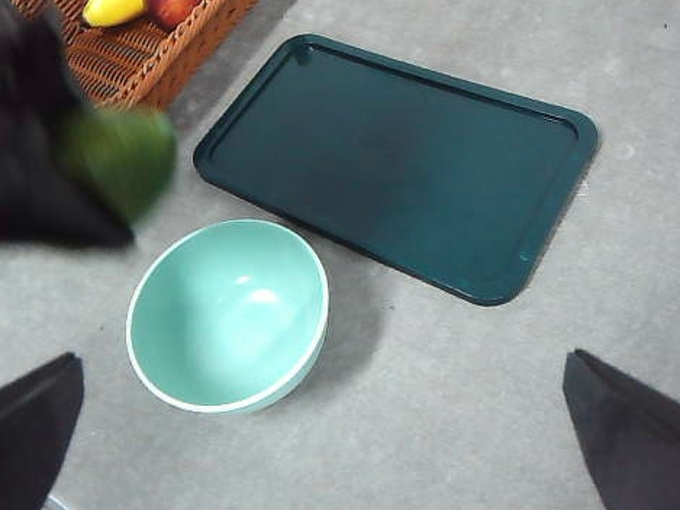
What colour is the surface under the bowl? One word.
Grey
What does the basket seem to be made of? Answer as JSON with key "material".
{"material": "wicker"}
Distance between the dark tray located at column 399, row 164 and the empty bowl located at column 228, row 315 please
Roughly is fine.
approx. 16 centimeters
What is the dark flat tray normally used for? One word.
Serving
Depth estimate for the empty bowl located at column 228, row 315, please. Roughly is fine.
approx. 43 centimeters
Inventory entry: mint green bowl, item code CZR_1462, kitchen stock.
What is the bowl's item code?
CZR_1462
